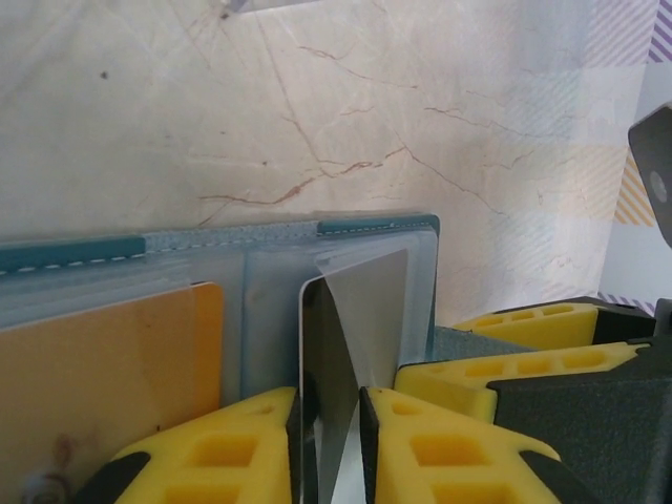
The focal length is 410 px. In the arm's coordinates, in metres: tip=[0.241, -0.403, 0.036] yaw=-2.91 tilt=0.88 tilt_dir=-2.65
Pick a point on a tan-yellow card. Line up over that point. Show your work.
Tan-yellow card: at (105, 368)
Going straight down, the gripper lands at: (312, 398)
Error right in the image ~ -0.041 m
Error up in the image ~ 0.024 m
Image right, in the arm's axes = (cos(yaw), sin(yaw)) = (cos(-2.91), sin(-2.91)) = (-0.973, -0.230)
Image up, in the arm's axes = (-sin(yaw), cos(yaw)) = (0.230, -0.973)
Move = error right * image right + error up * image up = -0.041 * (-0.973, -0.230) + 0.024 * (0.230, -0.973) = (0.045, -0.014) m
Target = tip + move = (0.241, -0.403) + (0.045, -0.014) = (0.286, -0.417) m
Distance to move = sqrt(0.045**2 + (-0.014)**2) = 0.047 m
Lined up before moving (within 0.02 m)? 0.047 >= 0.02, so no
